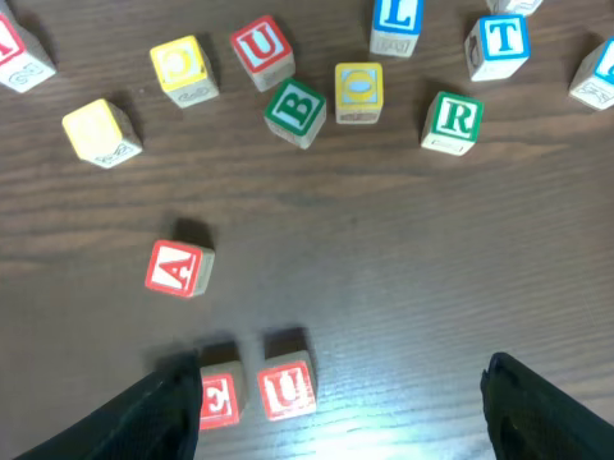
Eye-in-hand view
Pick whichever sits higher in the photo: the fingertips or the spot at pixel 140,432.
the fingertips
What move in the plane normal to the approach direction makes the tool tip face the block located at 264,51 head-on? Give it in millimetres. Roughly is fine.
left by 48 mm, up by 58 mm
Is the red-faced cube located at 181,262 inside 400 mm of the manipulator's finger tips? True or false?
true
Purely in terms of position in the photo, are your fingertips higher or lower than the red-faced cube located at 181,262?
lower
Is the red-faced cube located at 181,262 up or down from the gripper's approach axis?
down
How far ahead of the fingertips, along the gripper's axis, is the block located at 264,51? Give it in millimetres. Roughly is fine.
214 mm
